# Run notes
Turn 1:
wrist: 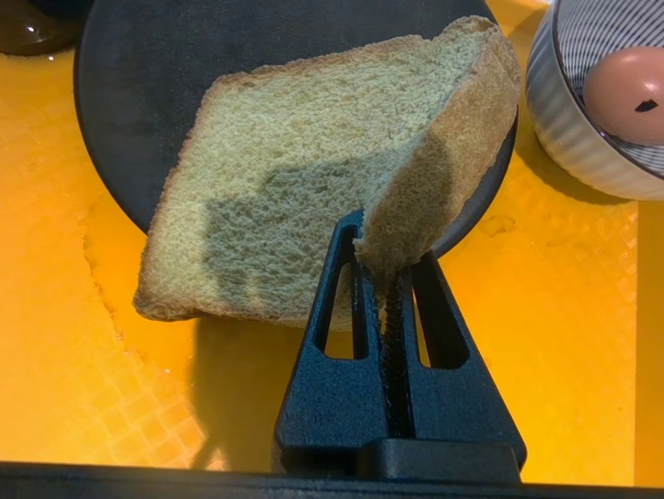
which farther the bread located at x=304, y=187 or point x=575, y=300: point x=575, y=300
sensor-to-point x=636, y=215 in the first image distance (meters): 0.237
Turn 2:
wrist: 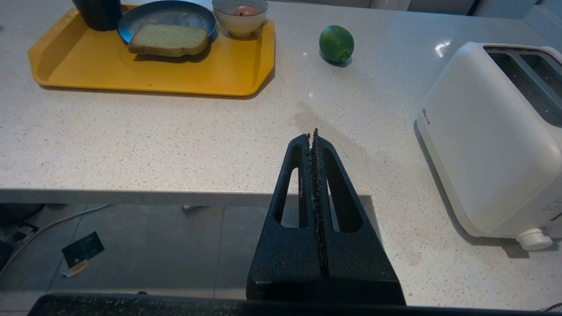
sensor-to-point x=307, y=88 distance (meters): 0.532
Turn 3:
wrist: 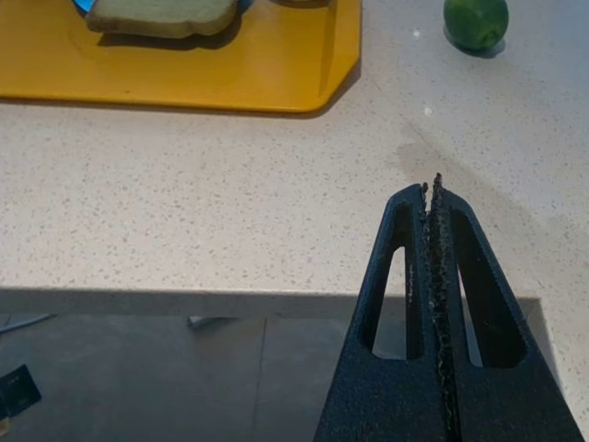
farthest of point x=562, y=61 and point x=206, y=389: point x=206, y=389
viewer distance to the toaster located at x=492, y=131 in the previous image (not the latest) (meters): 0.311
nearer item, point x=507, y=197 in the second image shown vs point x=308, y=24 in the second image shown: point x=507, y=197 in the second image shown
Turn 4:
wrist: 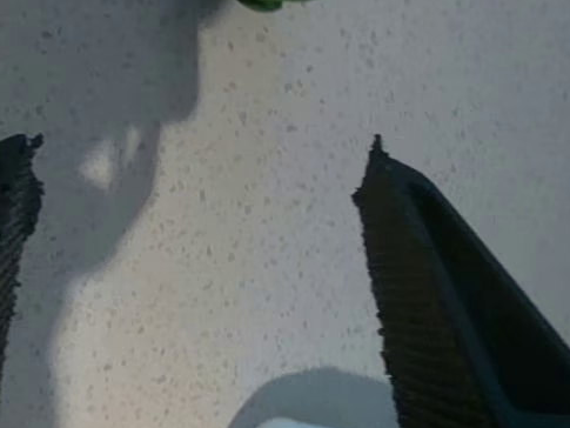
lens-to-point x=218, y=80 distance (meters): 0.313
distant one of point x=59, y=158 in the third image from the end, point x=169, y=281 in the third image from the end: point x=169, y=281 in the third image from the end
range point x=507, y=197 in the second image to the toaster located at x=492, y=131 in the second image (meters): 0.073
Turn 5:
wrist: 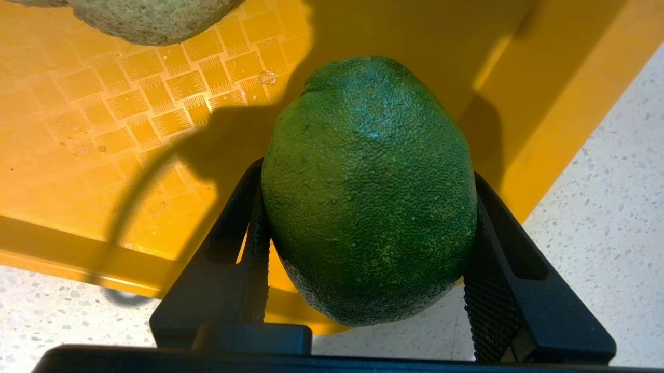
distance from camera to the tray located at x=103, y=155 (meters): 0.119
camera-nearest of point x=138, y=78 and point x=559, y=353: point x=559, y=353
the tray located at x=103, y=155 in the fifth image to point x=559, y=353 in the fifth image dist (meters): 0.145
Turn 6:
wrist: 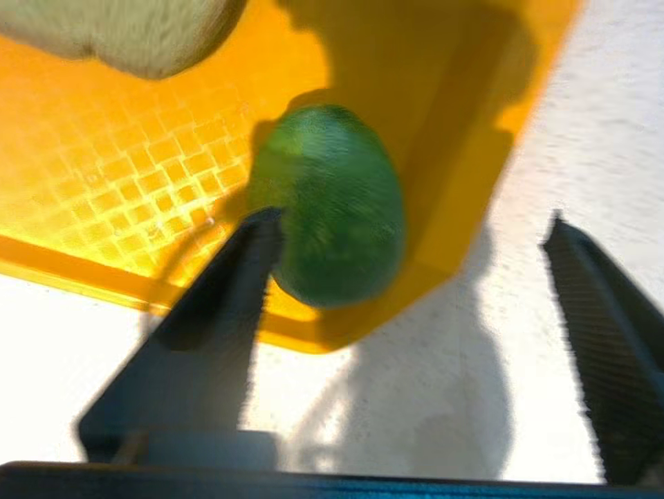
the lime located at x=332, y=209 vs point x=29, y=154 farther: point x=29, y=154
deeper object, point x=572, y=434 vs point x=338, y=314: point x=572, y=434
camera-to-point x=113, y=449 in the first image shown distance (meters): 0.172
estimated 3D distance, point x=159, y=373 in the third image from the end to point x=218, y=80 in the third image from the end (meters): 0.135
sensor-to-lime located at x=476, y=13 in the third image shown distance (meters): 0.533
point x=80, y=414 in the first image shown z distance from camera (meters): 0.172
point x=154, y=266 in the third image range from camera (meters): 0.405
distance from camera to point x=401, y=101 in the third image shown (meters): 0.518
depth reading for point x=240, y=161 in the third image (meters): 0.470
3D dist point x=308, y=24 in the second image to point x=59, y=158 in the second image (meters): 0.578
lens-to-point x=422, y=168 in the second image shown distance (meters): 0.435
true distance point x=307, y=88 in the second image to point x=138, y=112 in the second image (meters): 0.296
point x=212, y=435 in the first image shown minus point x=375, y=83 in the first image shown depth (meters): 0.034
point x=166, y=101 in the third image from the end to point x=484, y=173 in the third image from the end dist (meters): 0.198
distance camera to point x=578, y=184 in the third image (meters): 0.440
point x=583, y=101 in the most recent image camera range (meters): 0.233
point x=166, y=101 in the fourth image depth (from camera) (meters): 0.301
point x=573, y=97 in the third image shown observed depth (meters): 0.516
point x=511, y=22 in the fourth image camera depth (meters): 0.405
